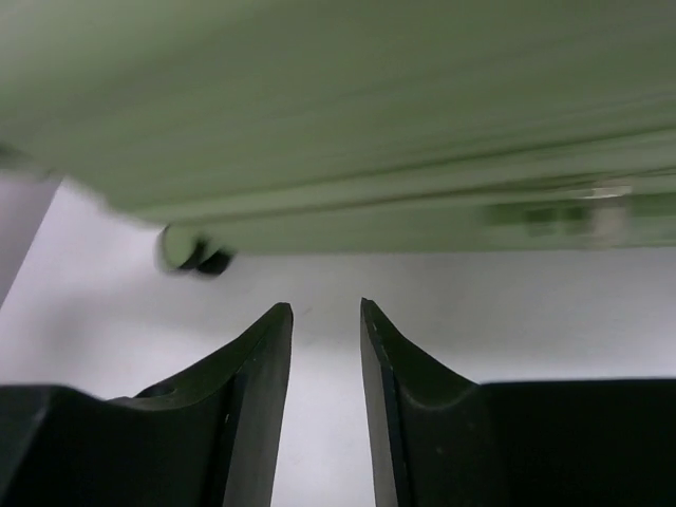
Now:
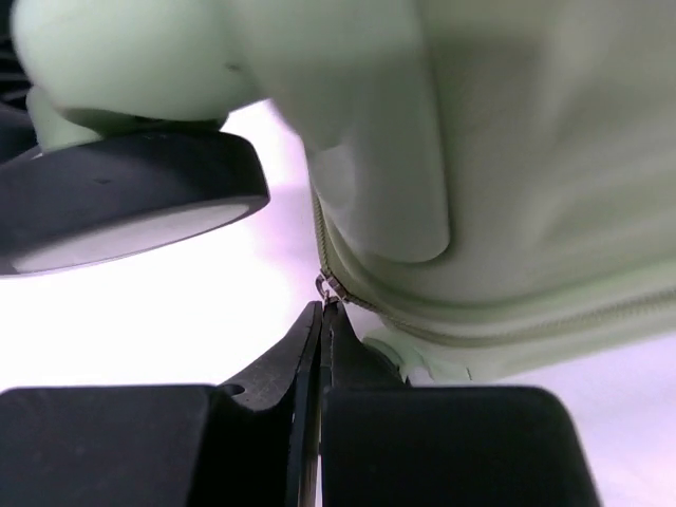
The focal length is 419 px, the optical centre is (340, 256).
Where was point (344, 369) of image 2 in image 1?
on the gripper
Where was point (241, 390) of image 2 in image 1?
on the gripper
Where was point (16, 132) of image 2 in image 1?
moved
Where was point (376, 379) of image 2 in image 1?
on the gripper
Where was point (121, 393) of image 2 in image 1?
on the gripper
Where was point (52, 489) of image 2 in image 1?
on the gripper
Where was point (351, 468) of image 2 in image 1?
on the gripper
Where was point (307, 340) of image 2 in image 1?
on the gripper
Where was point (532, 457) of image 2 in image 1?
on the gripper
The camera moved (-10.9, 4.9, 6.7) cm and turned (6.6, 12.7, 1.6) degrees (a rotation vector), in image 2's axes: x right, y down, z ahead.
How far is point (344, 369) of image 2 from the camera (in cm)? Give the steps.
Same point in image 1: it moves with the camera, so can't triangulate
Depth by eye ≈ 8.5 cm
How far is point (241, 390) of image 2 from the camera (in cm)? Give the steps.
Same point in image 1: it moves with the camera, so can't triangulate
Depth by eye ≈ 7.3 cm
